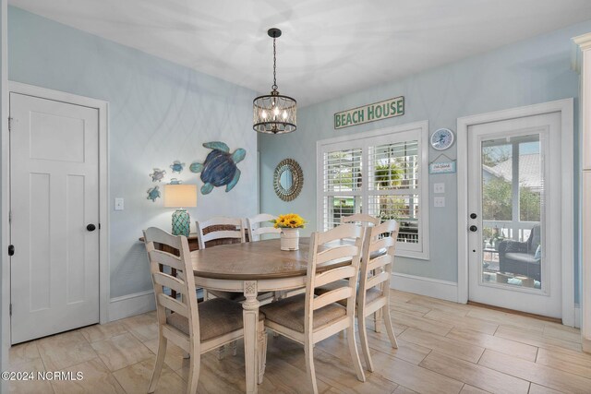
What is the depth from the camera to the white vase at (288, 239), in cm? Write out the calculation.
Opposite edges: (289, 228), (289, 250)
Actual span across the view ≈ 17.5 cm
Apparent span = 250 − 228 = 22 px
Focal length ≈ 300 px
Depth = focal length × actual span ÷ apparent span = 300 × 17.5 ÷ 22 = 238.6 cm
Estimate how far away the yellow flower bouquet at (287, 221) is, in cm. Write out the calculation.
Opposite edges: (272, 222), (306, 222)
Actual span across the view ≈ 25.3 cm
Apparent span = 306 − 272 = 34 px
Depth = focal length × actual span ÷ apparent span = 300 × 25.3 ÷ 34 = 223.2 cm
